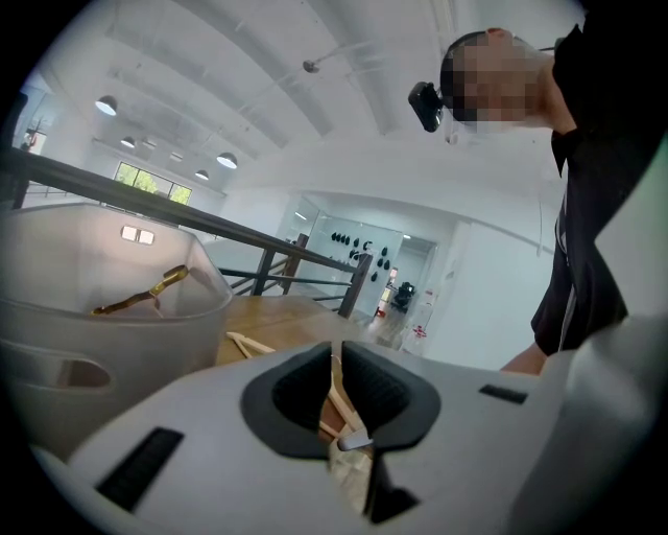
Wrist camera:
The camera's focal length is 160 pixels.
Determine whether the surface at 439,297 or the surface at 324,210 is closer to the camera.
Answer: the surface at 439,297
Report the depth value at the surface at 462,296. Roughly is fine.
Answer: around 1.6 m
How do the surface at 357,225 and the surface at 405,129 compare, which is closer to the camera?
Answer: the surface at 405,129
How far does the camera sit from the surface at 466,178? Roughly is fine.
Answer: around 1.6 m
